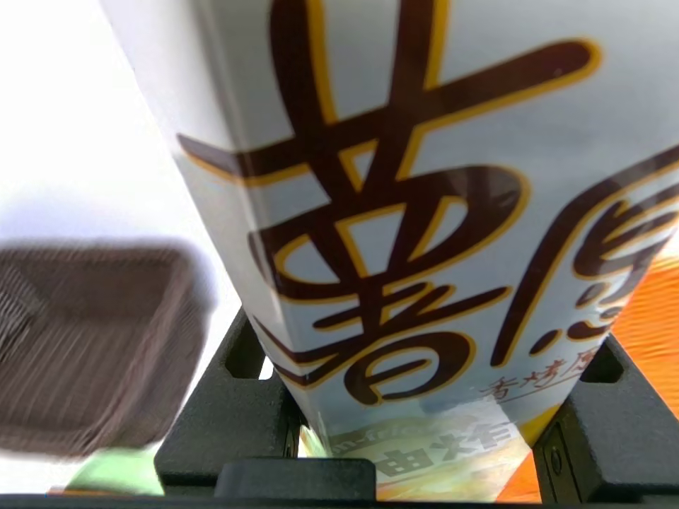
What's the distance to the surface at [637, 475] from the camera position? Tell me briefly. The surface at [637, 475] lies at roughly 6.3 cm from the camera.
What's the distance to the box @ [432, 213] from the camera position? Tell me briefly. The box @ [432, 213] lies at roughly 4.3 cm from the camera.
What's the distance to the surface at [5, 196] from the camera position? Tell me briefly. The surface at [5, 196] lies at roughly 45.9 cm from the camera.
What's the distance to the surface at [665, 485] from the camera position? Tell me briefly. The surface at [665, 485] lies at roughly 6.2 cm from the camera.
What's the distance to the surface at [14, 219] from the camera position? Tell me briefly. The surface at [14, 219] lies at roughly 48.1 cm from the camera.
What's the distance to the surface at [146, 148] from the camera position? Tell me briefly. The surface at [146, 148] lies at roughly 37.6 cm from the camera.
